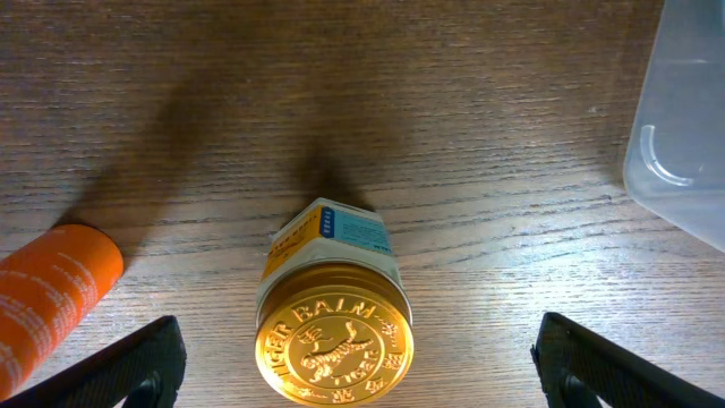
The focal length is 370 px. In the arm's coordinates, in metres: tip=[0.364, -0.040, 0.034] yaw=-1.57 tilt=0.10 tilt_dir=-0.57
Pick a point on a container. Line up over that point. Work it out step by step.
Container: at (333, 349)
Spot straight below the gripper: (359, 334)
Error right in the image ≈ -0.006 m
Error up in the image ≈ 0.002 m
Image right, in the arm's axes = (cos(yaw), sin(yaw)) = (cos(-1.57), sin(-1.57)) = (0.001, -1.000)
Image up, in the arm's axes = (-sin(yaw), cos(yaw)) = (1.000, 0.001)
Move = error right * image right + error up * image up = -0.006 * (0.001, -1.000) + 0.002 * (1.000, 0.001) = (0.002, 0.006) m
New position = tip + move = (0.364, -0.040) + (0.002, 0.006) = (0.366, -0.034) m
Length of the move = sqrt(0.002^2 + 0.006^2) = 0.006 m
Already lined up (within 0.02 m)? 0.006 < 0.02, so yes
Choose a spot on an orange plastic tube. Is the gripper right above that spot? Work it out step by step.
Orange plastic tube: at (64, 270)
Spot straight below the gripper: (359, 334)
Error right in the image ≈ -0.086 m
Error up in the image ≈ 0.008 m
Image right, in the arm's axes = (cos(yaw), sin(yaw)) = (cos(-1.57), sin(-1.57)) = (0.001, -1.000)
Image up, in the arm's axes = (-sin(yaw), cos(yaw)) = (1.000, 0.001)
Move = error right * image right + error up * image up = -0.086 * (0.001, -1.000) + 0.008 * (1.000, 0.001) = (0.008, 0.086) m
New position = tip + move = (0.364, -0.040) + (0.008, 0.086) = (0.372, 0.046) m
Length of the move = sqrt(0.008^2 + 0.086^2) = 0.086 m
Lined up (within 0.02 m)? 0.086 >= 0.02, so no
